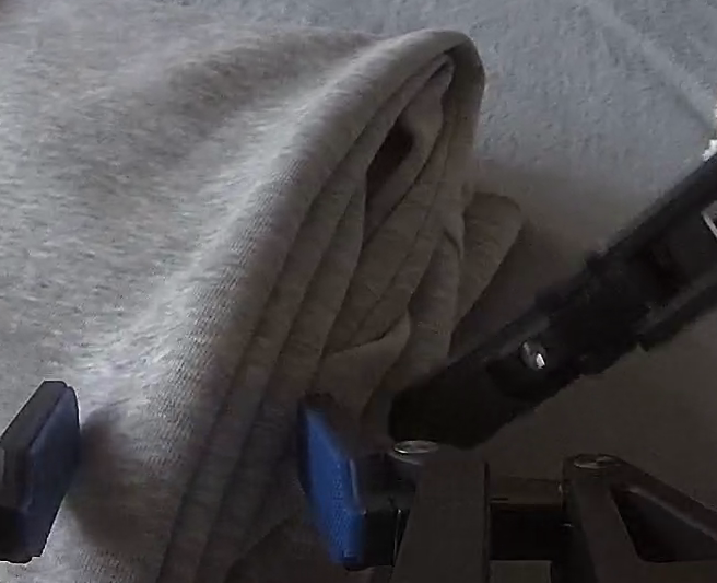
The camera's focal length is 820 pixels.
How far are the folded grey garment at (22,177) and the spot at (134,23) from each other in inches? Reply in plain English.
They're about 3.3 inches apart.
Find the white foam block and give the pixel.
This image doesn't seem to have a white foam block in it.
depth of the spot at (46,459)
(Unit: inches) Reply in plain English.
Around 4.4 inches.
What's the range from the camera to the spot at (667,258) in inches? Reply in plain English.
It's roughly 5.4 inches from the lens.
